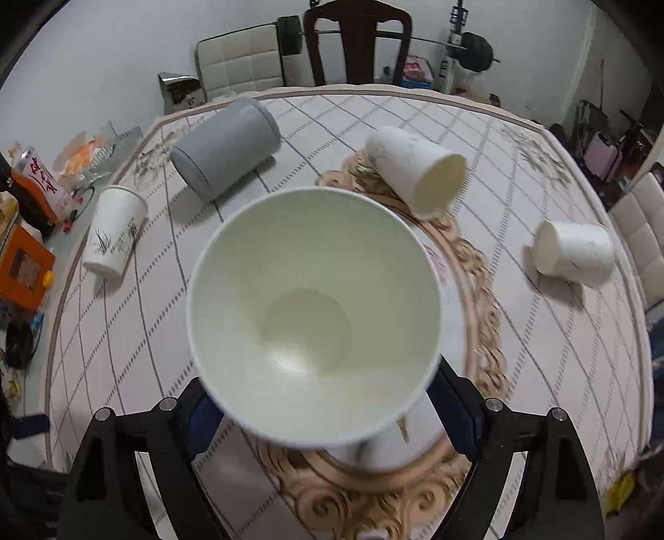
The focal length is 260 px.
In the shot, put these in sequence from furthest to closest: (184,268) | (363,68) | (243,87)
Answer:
(243,87) > (363,68) > (184,268)

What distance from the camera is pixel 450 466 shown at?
134mm

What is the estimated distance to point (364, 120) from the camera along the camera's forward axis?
0.311m

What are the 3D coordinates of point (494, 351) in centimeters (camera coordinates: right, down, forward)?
(13.2, 5.5, 17.0)

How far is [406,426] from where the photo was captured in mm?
152

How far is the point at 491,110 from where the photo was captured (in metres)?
0.354

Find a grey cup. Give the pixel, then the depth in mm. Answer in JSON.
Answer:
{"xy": [226, 148], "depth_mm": 207}

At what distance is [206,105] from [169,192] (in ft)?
0.903

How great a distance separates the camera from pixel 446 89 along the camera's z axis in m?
1.386

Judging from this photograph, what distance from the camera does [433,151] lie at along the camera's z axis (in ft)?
0.579

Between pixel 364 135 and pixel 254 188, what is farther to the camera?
pixel 364 135

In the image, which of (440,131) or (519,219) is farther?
(440,131)

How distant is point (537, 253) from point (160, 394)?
0.374 metres

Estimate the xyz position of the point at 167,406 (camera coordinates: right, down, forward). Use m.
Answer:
(-0.059, 0.044, 0.070)

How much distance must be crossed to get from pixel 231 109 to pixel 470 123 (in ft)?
1.207

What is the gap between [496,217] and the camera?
0.753ft

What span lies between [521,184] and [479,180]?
0.079 m

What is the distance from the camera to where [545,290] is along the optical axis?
0.623 feet
